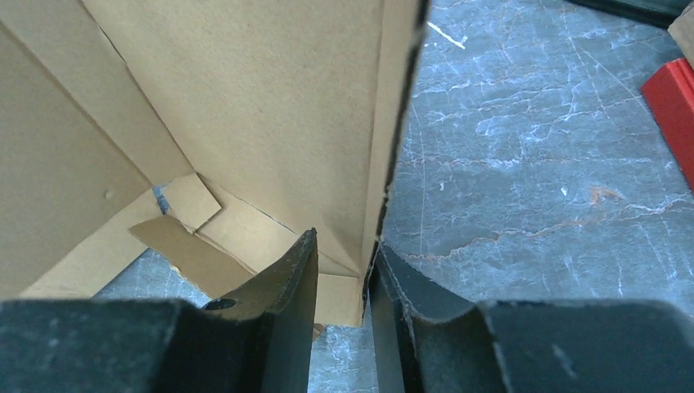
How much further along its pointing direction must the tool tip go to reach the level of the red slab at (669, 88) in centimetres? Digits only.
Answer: 10.2
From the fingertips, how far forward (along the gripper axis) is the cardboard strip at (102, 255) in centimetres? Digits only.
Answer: 2.1
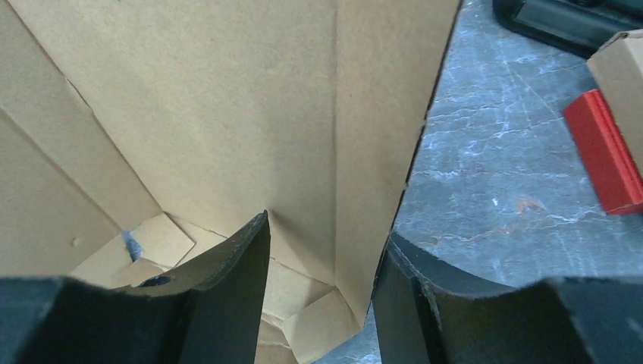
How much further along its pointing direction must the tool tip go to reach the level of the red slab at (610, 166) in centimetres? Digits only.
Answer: 5.9
